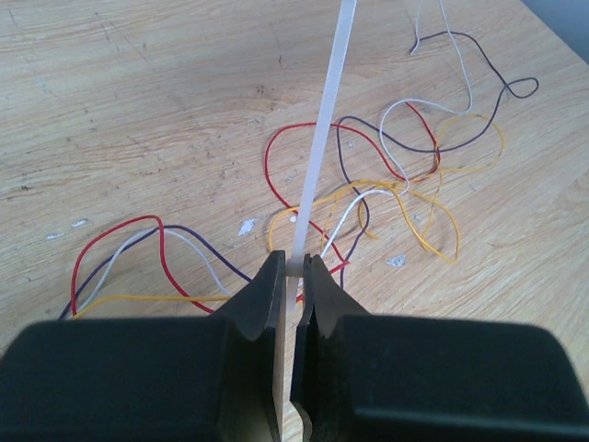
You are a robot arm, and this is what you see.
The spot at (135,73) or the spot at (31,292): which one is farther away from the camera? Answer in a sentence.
The spot at (135,73) is further.
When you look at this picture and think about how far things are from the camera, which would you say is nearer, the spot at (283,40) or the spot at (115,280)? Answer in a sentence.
That's the spot at (115,280).
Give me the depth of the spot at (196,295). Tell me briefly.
22.6 cm, roughly.
